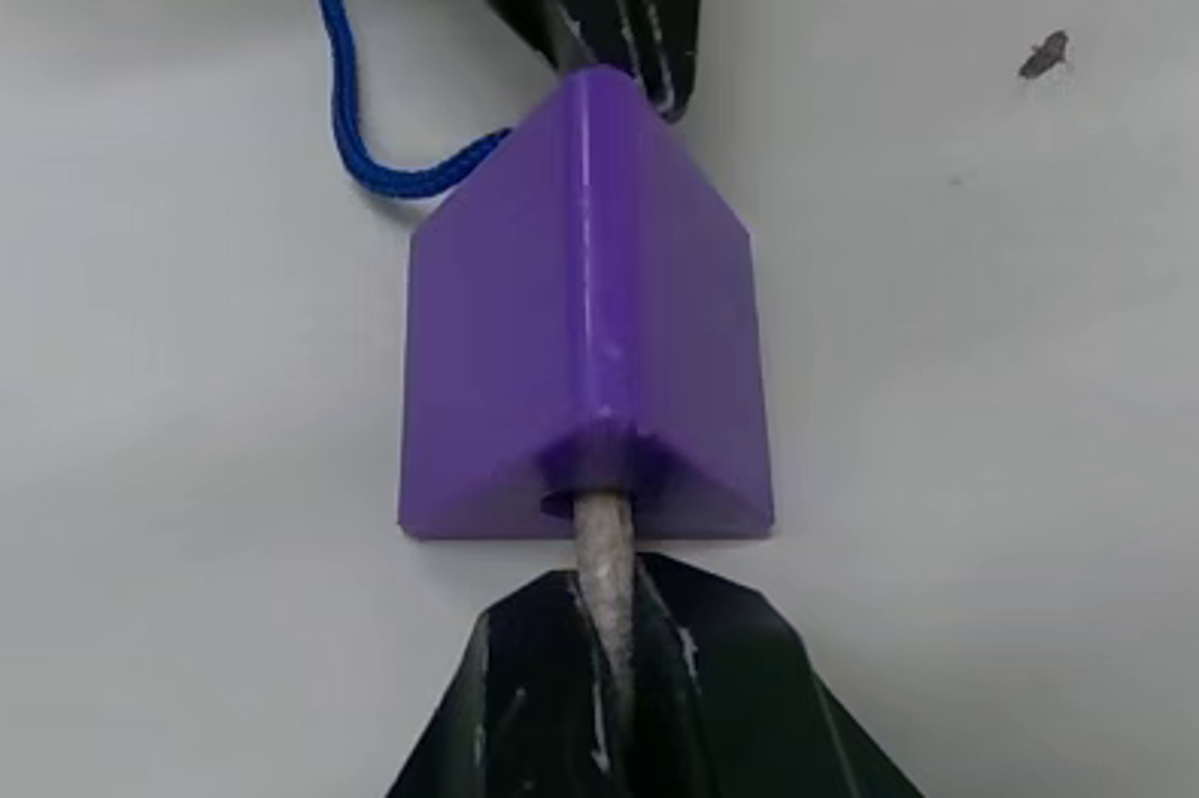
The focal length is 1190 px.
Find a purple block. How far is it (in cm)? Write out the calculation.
Pixel: (584, 356)
Opposite edges: (582, 74), (587, 486)
Size in the image = √((587 - 582)² + (486 - 74)²) = 412 px
Actual size ≈ 3.2 cm
Distance = focal length · actual size / size in the image = 1190 · 3.2 / 412 = 9.2 cm
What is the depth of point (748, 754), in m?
0.070
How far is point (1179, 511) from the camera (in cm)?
10.3
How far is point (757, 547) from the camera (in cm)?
10.3
